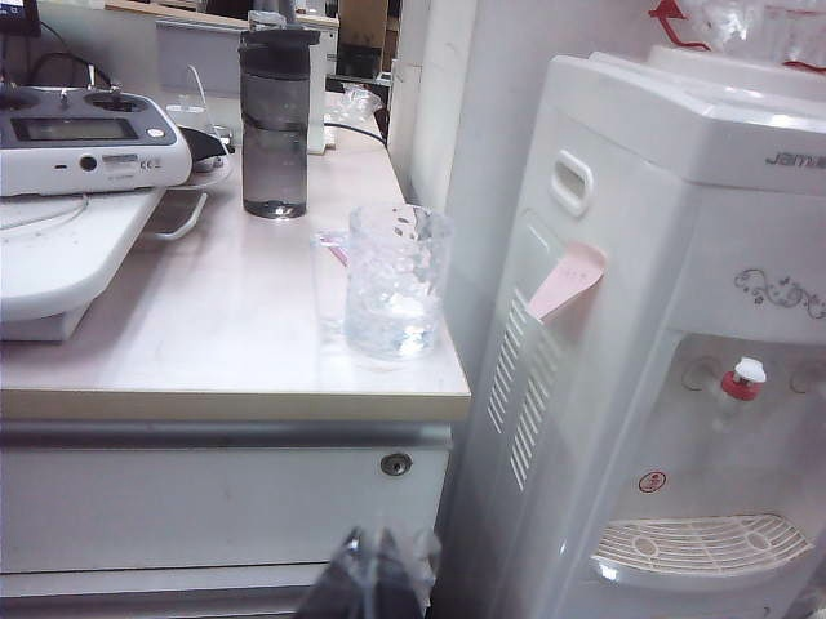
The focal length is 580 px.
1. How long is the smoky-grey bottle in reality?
194mm
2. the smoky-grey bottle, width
67mm
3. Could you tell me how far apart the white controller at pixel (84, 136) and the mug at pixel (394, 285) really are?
286mm
